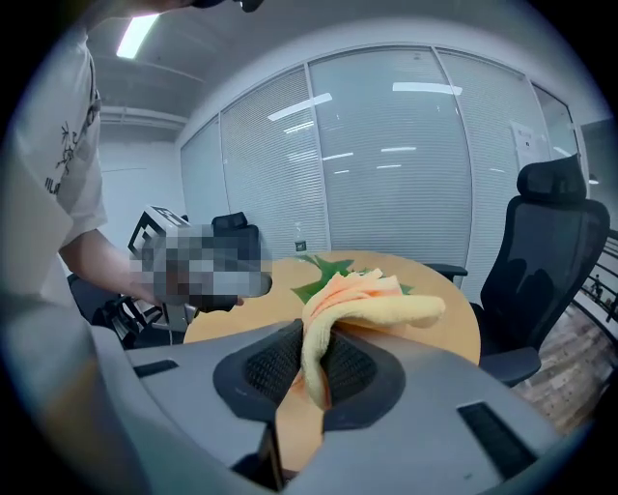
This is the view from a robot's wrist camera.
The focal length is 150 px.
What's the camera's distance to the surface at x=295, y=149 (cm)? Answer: Close to 105.9 cm.
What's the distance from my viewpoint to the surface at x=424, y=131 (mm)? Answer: Close to 705 mm.
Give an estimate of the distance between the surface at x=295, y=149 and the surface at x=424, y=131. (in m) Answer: I'd say 0.977 m.
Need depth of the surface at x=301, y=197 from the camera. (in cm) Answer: Roughly 115.6 cm from the viewpoint.
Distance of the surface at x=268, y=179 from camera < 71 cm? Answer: no
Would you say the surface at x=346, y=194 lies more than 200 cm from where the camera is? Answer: no
